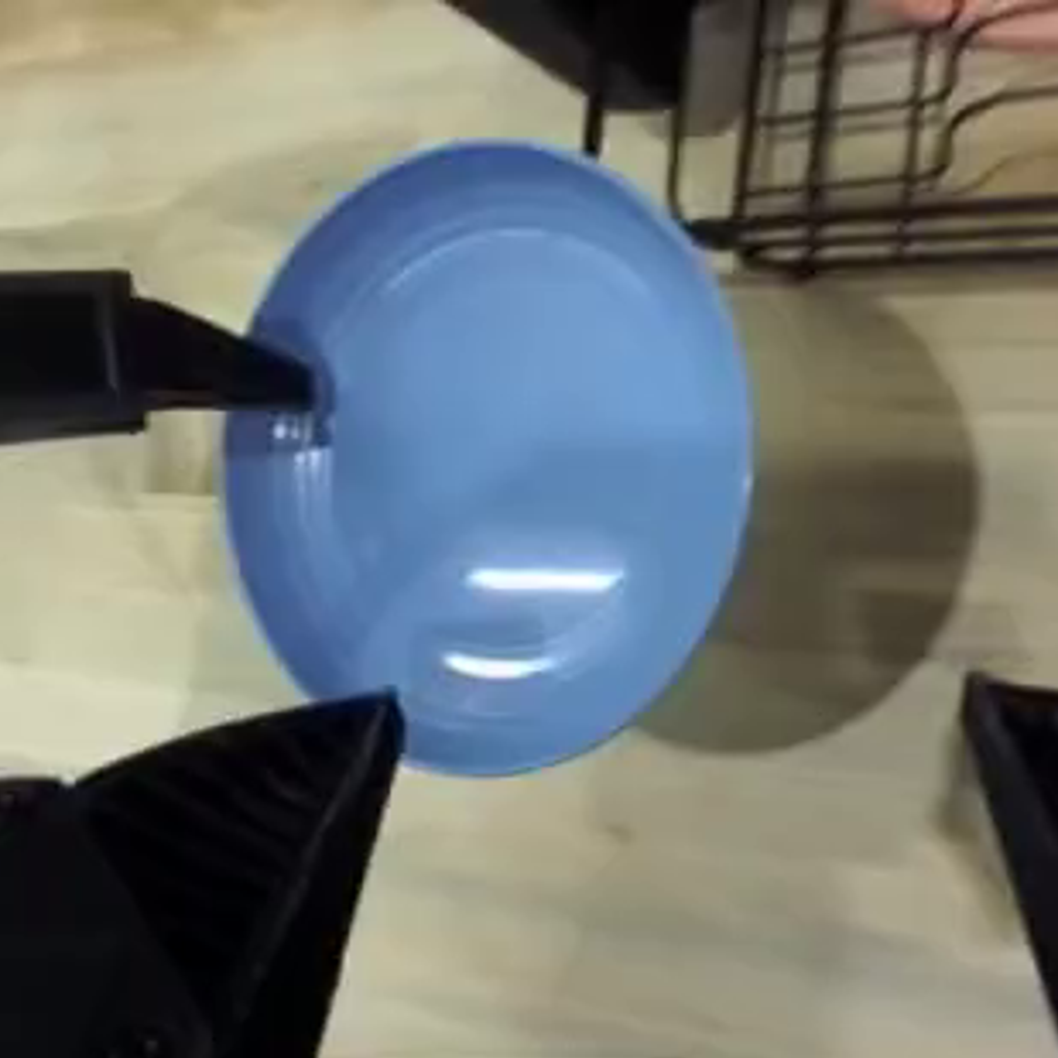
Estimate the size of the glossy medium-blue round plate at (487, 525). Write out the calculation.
Real span ≈ 17.0 cm
Opposite edges: (487, 145), (487, 772)
Span in pixels = 772 - 145 = 627 px
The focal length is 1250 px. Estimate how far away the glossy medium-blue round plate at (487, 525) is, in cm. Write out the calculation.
Distance from the camera = focal length · real span / span in pixels = 1250 · 17.0 / 627 = 33.9 cm
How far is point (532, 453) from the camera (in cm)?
35.7
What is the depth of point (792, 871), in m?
0.45
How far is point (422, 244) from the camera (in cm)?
36.5
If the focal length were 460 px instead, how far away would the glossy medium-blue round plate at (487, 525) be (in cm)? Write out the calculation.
Distance from the camera = focal length · real span / span in pixels = 460 · 17.0 / 627 = 12.5 cm
